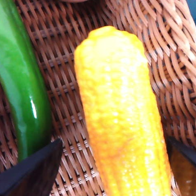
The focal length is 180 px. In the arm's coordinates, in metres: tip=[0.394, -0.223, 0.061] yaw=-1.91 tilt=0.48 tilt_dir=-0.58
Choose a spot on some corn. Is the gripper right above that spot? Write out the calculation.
Corn: at (120, 118)
Going straight down, the gripper lands at: (116, 142)
Offset right in the picture: about -0.002 m
Offset up in the picture: about 0.016 m
Picture right, in the arm's axes = (cos(yaw), sin(yaw)) = (cos(-1.91), sin(-1.91)) = (-0.333, -0.943)
Picture up, in the arm's axes = (-sin(yaw), cos(yaw)) = (0.943, -0.333)
Move = offset right * picture right + offset up * picture up = -0.002 * (-0.333, -0.943) + 0.016 * (0.943, -0.333) = (0.016, -0.003) m
New position = tip + move = (0.394, -0.223) + (0.016, -0.003) = (0.410, -0.226) m
Distance to move = sqrt(0.016^2 + (-0.003)^2) = 0.016 m
Lined up (within 0.02 m)? 0.016 < 0.02, so yes
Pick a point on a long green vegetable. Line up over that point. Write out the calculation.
Long green vegetable: at (19, 81)
Going straight down, the gripper lands at: (116, 142)
Offset right in the picture: about -0.059 m
Offset up in the picture: about 0.039 m
Picture right, in the arm's axes = (cos(yaw), sin(yaw)) = (cos(-1.91), sin(-1.91)) = (-0.333, -0.943)
Picture up, in the arm's axes = (-sin(yaw), cos(yaw)) = (0.943, -0.333)
Move = offset right * picture right + offset up * picture up = -0.059 * (-0.333, -0.943) + 0.039 * (0.943, -0.333) = (0.056, 0.043) m
New position = tip + move = (0.394, -0.223) + (0.056, 0.043) = (0.450, -0.180) m
Distance to move = sqrt(0.056^2 + 0.043^2) = 0.071 m
Lined up before moving (within 0.02 m)? 0.071 >= 0.02, so no
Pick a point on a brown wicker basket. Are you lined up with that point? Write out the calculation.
Brown wicker basket: at (177, 81)
Going straight down, the gripper lands at: (116, 142)
Offset right in the picture: about 0.034 m
Offset up in the picture: about 0.038 m
Picture right, in the arm's axes = (cos(yaw), sin(yaw)) = (cos(-1.91), sin(-1.91)) = (-0.333, -0.943)
Picture up, in the arm's axes = (-sin(yaw), cos(yaw)) = (0.943, -0.333)
Move = offset right * picture right + offset up * picture up = 0.034 * (-0.333, -0.943) + 0.038 * (0.943, -0.333) = (0.025, -0.045) m
New position = tip + move = (0.394, -0.223) + (0.025, -0.045) = (0.419, -0.268) m
Distance to move = sqrt(0.025^2 + (-0.045)^2) = 0.051 m
Lined up (within 0.02 m)? 0.051 >= 0.02, so no
